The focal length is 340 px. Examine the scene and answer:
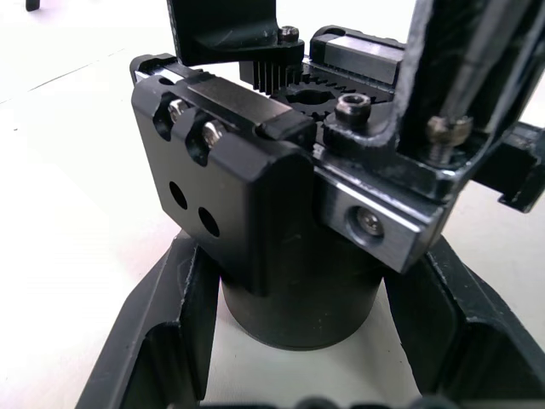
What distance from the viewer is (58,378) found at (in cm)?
8.6

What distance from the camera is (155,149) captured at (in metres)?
0.066

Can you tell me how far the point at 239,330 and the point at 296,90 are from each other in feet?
0.222

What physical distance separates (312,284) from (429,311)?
2.4 centimetres

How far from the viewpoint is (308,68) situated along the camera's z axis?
0.081 metres

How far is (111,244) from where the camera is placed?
0.385ft

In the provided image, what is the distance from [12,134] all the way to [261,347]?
0.604ft

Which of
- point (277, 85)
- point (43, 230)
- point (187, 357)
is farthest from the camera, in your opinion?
point (43, 230)

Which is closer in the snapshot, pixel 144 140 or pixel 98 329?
pixel 144 140

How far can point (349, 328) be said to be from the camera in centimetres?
8.9

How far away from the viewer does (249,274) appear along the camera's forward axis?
60mm

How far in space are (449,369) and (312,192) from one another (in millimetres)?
43

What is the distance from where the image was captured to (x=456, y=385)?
0.207 feet

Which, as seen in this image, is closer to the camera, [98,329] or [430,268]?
[430,268]

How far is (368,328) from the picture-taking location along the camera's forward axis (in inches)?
3.83

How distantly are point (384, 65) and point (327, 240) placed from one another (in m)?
0.040

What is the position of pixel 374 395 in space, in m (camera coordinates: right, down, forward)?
(0.026, 0.049, 0.085)

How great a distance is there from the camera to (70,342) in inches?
3.64

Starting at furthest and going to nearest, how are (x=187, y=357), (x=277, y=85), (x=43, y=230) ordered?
(x=43, y=230) → (x=277, y=85) → (x=187, y=357)

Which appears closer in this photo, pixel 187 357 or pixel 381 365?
pixel 187 357

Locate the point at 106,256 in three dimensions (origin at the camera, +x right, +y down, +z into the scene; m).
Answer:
(-0.057, 0.018, 0.114)

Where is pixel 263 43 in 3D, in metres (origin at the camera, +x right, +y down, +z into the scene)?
(-0.002, -0.038, 0.078)

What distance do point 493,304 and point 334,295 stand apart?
30mm
